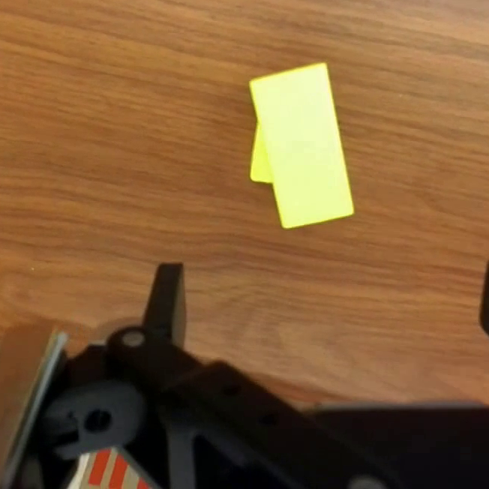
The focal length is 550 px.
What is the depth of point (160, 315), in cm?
12.5
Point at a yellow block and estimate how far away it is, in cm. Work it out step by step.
Position in the image: (298, 152)
Edge pixels: (279, 73), (308, 223)
Apparent span = √((308 - 279)² + (223 - 73)²) = 153 px
Real span ≈ 5.8 cm
Depth = focal length × real span / apparent span = 550 × 5.8 / 153 = 20.8 cm
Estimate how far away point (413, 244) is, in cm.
26.6
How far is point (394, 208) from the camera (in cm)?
26.2
